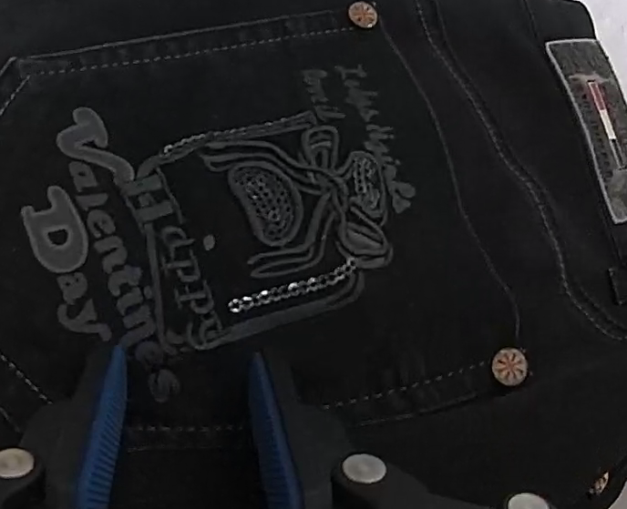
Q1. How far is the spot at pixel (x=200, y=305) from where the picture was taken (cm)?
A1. Close to 12 cm.

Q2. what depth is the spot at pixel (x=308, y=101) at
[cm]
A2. Somewhere near 15 cm.

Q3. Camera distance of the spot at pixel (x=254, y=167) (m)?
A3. Estimated at 0.14 m.

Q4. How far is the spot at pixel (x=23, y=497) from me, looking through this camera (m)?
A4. It's 0.06 m away.

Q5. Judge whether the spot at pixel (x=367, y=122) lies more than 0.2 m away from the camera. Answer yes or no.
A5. no

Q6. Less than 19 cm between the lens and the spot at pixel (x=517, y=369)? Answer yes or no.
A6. yes

